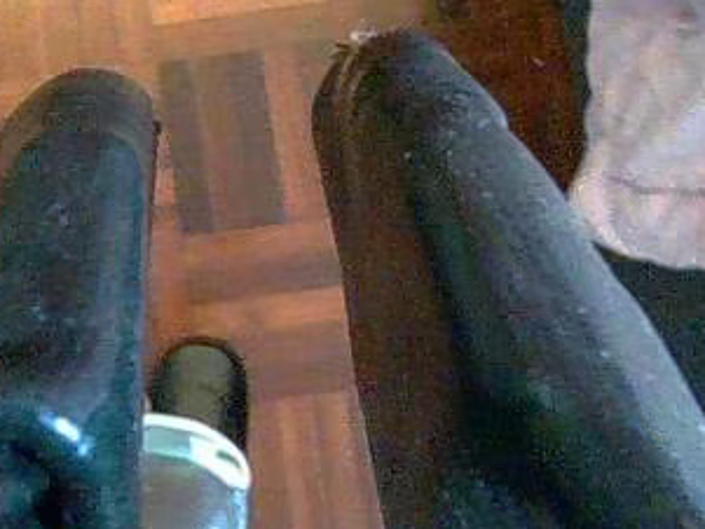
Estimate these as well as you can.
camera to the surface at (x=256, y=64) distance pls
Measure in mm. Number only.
669
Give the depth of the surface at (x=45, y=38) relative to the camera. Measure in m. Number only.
0.643
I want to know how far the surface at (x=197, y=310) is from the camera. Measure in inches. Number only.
26.8
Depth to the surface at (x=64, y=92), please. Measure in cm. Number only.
9.7
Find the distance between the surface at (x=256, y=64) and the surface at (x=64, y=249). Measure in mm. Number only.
624
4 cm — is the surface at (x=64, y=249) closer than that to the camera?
No
